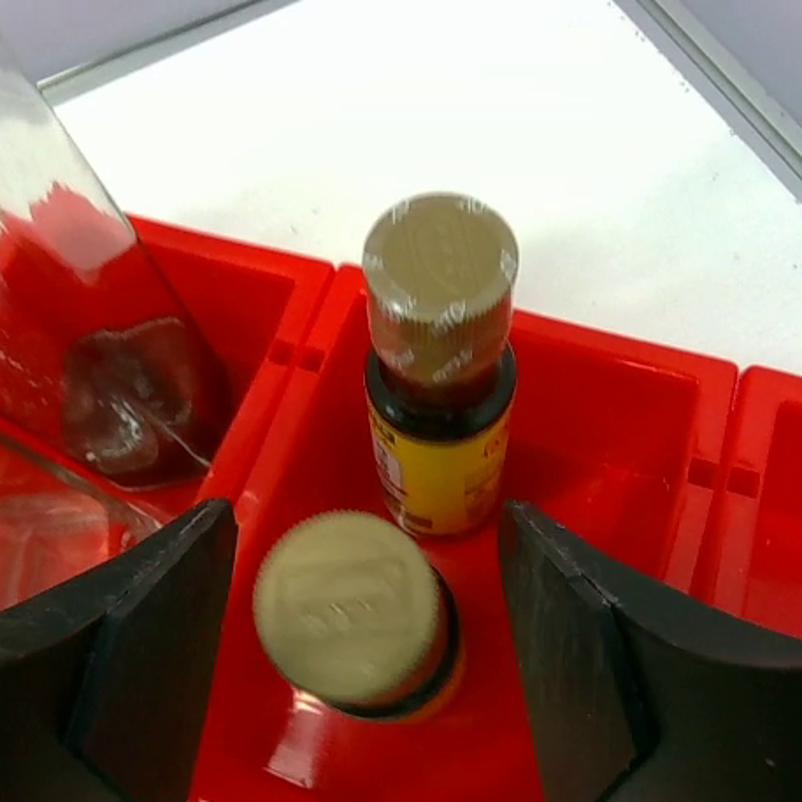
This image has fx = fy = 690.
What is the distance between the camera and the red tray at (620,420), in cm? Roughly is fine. ~21 centimetres
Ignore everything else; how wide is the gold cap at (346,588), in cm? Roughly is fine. ~3 centimetres
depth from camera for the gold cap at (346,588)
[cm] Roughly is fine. ~10 centimetres
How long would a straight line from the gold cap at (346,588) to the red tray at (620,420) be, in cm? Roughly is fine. ~14 centimetres
